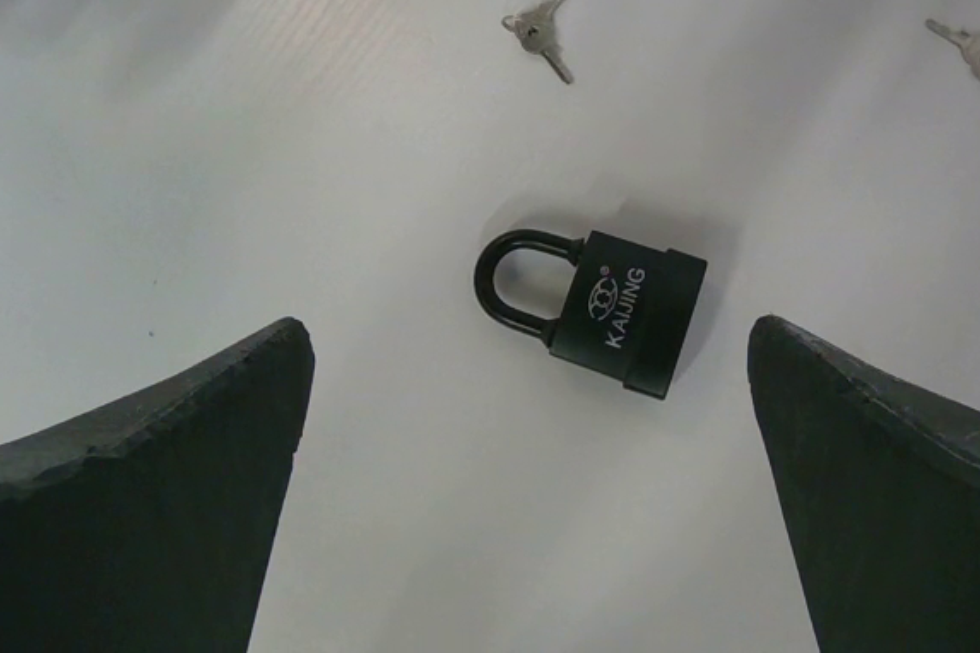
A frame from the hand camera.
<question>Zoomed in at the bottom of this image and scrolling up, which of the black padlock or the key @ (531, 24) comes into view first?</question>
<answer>the black padlock</answer>
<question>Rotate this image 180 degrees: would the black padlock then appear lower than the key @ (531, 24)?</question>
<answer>no</answer>
